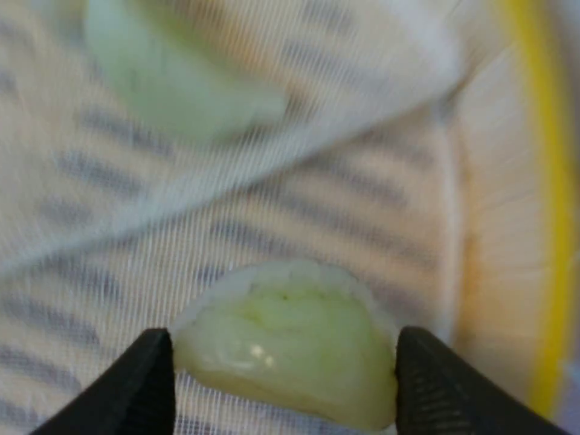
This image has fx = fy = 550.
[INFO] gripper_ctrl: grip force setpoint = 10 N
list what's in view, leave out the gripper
two pale green pieces, dark-striped beige surface, whitish strip, yellow edge
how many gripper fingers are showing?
Two gripper fingers are showing.
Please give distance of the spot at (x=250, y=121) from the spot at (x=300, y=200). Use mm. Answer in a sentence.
The vector from the spot at (x=250, y=121) to the spot at (x=300, y=200) has a length of 29 mm.
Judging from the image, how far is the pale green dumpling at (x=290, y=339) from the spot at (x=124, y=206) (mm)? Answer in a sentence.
The real-world distance between the pale green dumpling at (x=290, y=339) and the spot at (x=124, y=206) is approximately 85 mm.
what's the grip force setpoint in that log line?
10 N
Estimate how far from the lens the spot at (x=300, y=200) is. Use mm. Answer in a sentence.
From the viewpoint of this photo, the spot at (x=300, y=200) is 174 mm away.
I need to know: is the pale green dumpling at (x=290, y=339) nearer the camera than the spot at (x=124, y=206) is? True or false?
true
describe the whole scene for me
A blurry close-up shows a pale green piece between two black gripper fingers, with another pale green piece towards the upper left. Behind them is a beige surface with rows of dark marks and a whitish strip running across it. A curved yellow edge runs down the right side.
